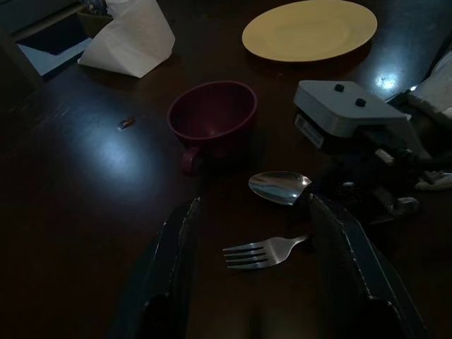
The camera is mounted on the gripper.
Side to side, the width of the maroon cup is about 8.4 cm.
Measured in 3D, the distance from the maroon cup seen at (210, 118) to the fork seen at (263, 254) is 16.7 cm.
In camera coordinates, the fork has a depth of 23.3 cm.
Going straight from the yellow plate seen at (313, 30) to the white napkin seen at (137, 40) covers 29.6 cm.
